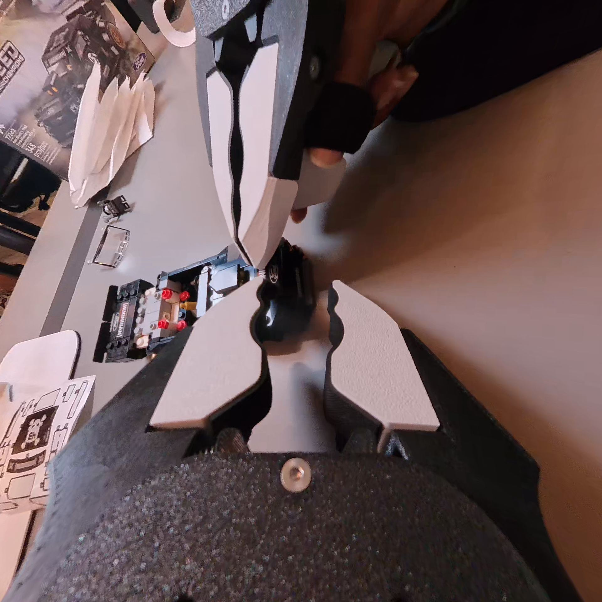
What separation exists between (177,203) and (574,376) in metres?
0.324

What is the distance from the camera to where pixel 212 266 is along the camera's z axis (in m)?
0.175

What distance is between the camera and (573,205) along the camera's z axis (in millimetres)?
119

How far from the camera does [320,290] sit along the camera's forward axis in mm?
163

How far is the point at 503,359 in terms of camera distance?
4.44 inches

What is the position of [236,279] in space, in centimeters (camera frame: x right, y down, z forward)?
(-3.9, -1.3, 15.4)

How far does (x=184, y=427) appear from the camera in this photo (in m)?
0.061

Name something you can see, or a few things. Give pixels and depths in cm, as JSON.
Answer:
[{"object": "printed box", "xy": [49, 81], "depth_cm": 36.4}, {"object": "lego car", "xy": [286, 293], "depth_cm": 14.8}]

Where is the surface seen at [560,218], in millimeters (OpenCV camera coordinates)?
(123, -39, 120)

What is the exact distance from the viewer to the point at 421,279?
13.9 centimetres

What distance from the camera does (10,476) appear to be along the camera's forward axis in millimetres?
214

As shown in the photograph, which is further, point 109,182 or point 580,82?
point 109,182

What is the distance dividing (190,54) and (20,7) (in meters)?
0.196

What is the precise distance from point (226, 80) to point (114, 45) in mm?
493

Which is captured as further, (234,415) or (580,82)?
(580,82)

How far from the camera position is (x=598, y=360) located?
0.100 meters

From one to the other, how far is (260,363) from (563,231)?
150mm

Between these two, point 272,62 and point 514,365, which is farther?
point 514,365
